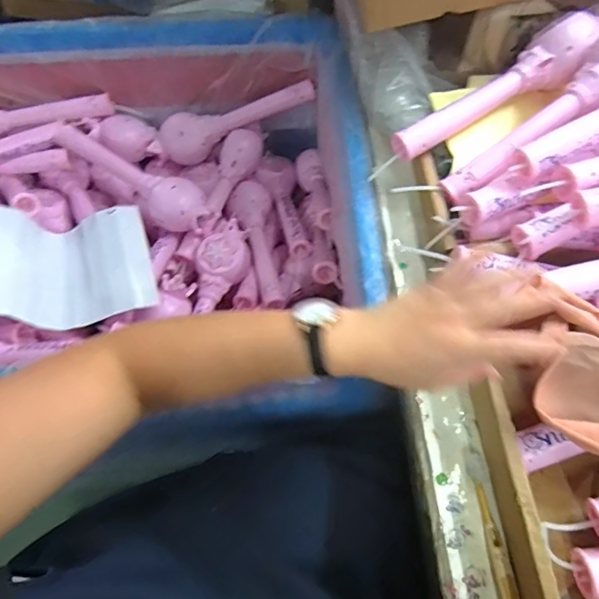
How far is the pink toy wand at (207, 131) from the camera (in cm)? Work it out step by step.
Endpoints: (158, 140), (314, 98)
Real size ≈ 28.7 cm
Apparent size = √((314 - 158)² + (140 - 98)²) = 162 px
Focal length ≈ 460 px
Depth = focal length · real size / apparent size = 460 · 28.7 / 162 = 81.5 cm
